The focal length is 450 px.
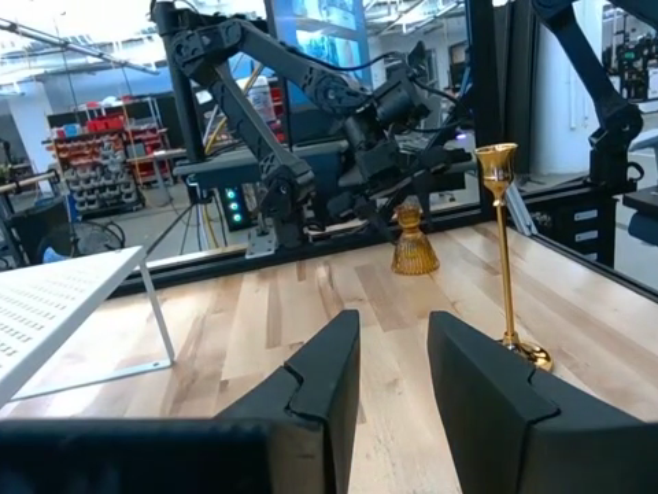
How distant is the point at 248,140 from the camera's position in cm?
69.7

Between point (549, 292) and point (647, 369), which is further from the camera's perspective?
point (549, 292)

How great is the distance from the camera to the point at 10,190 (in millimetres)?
3460

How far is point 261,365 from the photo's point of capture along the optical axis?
492 millimetres

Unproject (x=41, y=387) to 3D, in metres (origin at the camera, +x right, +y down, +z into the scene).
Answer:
(-0.335, 0.165, 0.534)

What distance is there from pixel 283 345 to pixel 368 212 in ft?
1.07

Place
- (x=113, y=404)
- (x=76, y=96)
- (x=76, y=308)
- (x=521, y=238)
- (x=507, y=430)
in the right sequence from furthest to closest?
1. (x=76, y=96)
2. (x=521, y=238)
3. (x=113, y=404)
4. (x=76, y=308)
5. (x=507, y=430)

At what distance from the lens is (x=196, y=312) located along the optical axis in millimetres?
653

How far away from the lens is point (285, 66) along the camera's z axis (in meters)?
0.66

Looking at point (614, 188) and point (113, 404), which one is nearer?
point (113, 404)

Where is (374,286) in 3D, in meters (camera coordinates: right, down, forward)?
(0.067, 0.056, 0.637)

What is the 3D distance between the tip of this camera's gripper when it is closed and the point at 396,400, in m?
0.31

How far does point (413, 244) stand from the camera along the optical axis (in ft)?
2.18

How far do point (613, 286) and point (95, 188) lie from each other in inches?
163.42

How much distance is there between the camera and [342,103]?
638 mm

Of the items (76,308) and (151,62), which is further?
(151,62)

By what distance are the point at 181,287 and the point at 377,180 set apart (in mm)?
374

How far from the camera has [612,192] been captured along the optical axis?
2.852 ft

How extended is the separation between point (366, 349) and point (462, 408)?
416 mm

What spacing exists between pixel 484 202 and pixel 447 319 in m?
0.80

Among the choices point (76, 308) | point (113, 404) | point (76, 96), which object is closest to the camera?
point (76, 308)

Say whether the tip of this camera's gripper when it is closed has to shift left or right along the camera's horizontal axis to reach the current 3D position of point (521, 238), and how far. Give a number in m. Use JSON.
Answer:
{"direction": "right", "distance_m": 0.297}

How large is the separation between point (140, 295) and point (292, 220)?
0.931 feet

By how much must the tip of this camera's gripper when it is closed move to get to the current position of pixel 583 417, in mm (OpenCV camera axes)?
(17, 3, -52)

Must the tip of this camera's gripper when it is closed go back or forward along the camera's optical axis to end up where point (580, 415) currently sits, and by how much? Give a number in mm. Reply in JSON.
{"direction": "back", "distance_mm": 51}

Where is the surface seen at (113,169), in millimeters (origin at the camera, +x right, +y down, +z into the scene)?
(-1860, -669, 3938)

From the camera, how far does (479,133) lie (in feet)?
2.54
